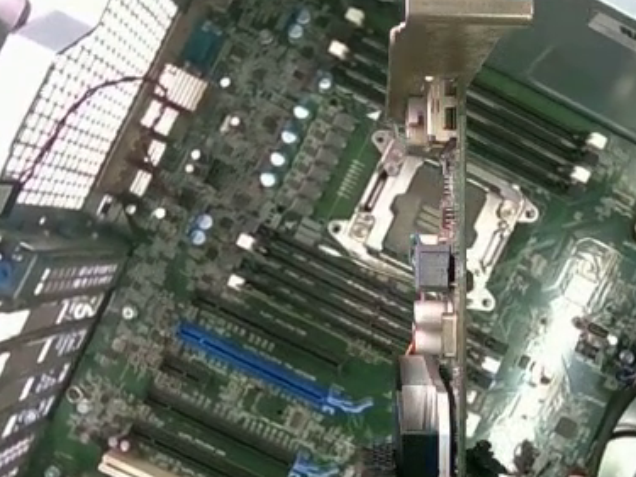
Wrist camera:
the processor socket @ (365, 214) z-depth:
36.8 cm
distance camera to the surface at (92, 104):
30.6 cm
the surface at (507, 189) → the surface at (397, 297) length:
8.6 cm
